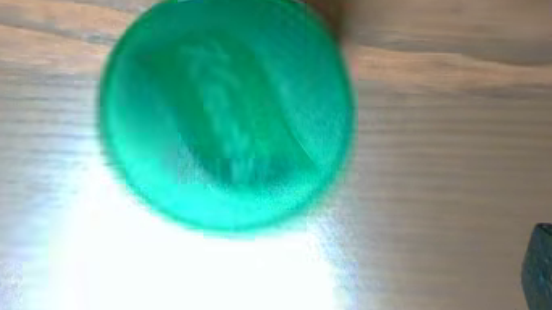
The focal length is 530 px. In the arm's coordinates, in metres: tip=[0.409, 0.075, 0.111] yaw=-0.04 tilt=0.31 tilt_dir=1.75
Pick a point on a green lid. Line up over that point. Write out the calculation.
Green lid: pixel (225, 81)
Spot straight below the gripper: (260, 201)
Gap right in the image ≈ -0.008 m
Gap up in the image ≈ 0.031 m
Image right, in the arm's axes = (cos(yaw), sin(yaw)) = (cos(-0.04), sin(-0.04)) = (0.999, -0.040)
Image up, in the arm's axes = (-sin(yaw), cos(yaw)) = (0.040, 0.999)
Move = gap right · image right + gap up · image up = -0.008 · (0.999, -0.040) + 0.031 · (0.040, 0.999) = (-0.007, 0.031) m
Goal = tip + move = (0.409, 0.075) + (-0.007, 0.031) = (0.402, 0.106) m
Length of the move = √((-0.007)² + 0.031²) = 0.032 m
Lined up already (within 0.02 m)? 0.032 ≥ 0.02, so no
